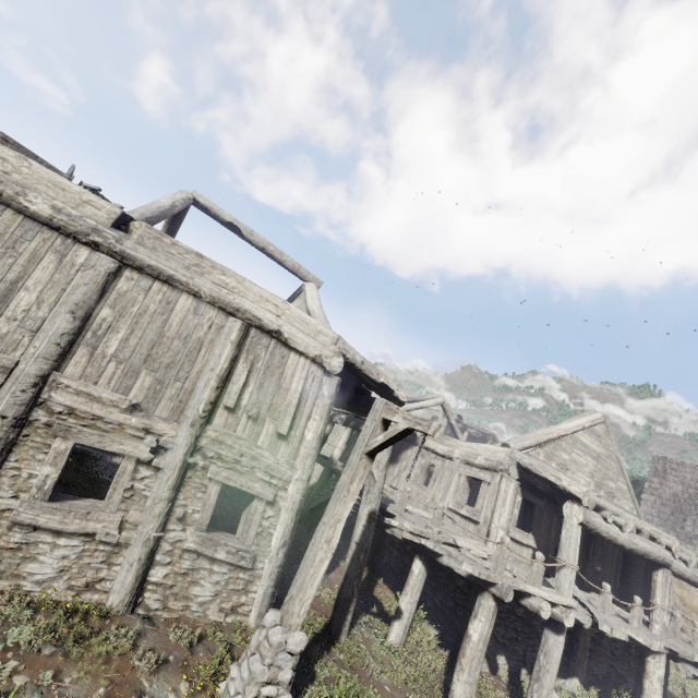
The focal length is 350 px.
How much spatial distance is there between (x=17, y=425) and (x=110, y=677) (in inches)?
143

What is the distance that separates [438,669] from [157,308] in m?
10.5

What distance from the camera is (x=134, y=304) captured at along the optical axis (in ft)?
19.9

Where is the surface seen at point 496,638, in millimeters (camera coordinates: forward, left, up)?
(9883, -4185, -8200)

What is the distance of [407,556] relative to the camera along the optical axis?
40.3 ft

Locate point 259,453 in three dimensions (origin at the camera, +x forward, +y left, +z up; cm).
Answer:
(691, 178, -206)

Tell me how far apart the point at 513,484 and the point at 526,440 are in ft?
5.99

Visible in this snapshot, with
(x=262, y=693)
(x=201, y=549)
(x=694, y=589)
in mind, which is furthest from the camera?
(x=694, y=589)

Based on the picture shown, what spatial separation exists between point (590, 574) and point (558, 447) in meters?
4.15

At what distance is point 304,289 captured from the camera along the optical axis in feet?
39.5

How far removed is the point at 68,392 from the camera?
5449 millimetres

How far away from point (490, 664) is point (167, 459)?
10.5m

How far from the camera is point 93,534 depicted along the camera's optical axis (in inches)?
217

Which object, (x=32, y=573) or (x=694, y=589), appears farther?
(x=694, y=589)

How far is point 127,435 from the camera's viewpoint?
5.89 m

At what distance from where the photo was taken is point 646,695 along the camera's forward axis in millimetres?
9352

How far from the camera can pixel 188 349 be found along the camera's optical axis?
643 cm

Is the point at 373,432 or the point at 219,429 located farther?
the point at 219,429

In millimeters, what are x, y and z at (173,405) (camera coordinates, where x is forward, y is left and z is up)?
(6285, 3152, -1012)

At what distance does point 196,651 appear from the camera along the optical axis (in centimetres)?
554

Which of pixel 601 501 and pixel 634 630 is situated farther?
pixel 601 501

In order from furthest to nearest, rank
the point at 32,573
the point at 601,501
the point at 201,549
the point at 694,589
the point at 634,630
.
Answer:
the point at 694,589
the point at 601,501
the point at 634,630
the point at 201,549
the point at 32,573

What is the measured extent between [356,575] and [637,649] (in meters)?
13.4
